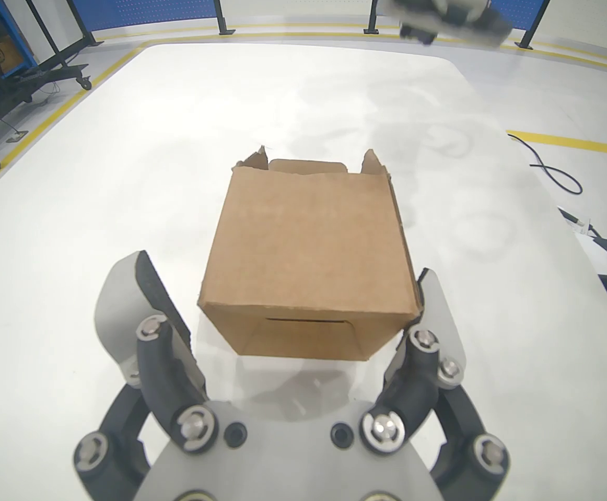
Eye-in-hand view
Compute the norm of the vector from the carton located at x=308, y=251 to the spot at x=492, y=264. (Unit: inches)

7.1 in.

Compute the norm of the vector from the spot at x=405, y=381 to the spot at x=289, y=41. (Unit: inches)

117.2 in.

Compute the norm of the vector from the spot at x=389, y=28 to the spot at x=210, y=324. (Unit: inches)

129.1 in.

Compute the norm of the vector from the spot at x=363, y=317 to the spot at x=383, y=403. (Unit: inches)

1.3 in.

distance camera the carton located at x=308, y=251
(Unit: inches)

4.1 in.

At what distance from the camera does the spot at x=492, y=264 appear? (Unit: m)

0.203 m.

